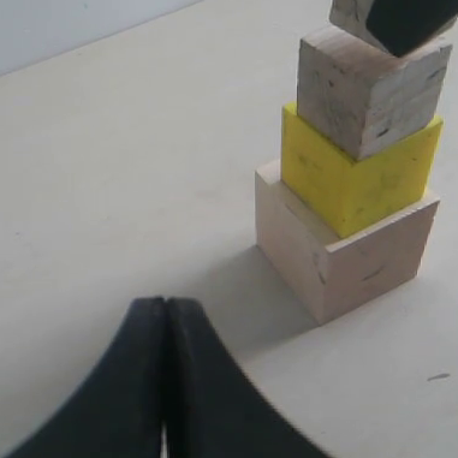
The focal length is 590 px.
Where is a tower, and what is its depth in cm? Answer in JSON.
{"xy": [348, 164], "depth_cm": 29.9}
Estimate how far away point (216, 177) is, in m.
0.497
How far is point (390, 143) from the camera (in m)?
0.299
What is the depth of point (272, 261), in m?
0.428
